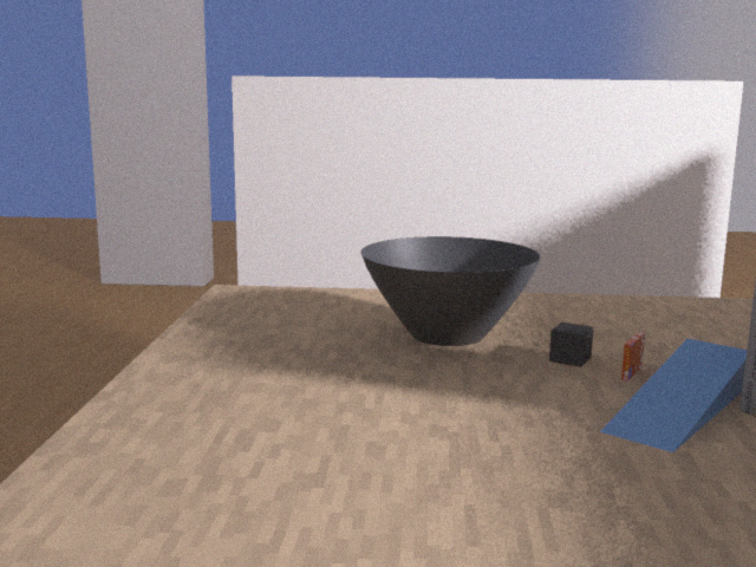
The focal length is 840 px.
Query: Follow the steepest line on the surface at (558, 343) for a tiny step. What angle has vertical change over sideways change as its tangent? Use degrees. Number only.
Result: 90
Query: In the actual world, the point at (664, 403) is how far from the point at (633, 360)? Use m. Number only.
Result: 0.105
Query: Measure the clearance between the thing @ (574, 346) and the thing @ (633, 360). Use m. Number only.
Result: 0.048
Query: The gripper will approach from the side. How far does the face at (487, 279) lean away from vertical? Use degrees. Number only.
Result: 21
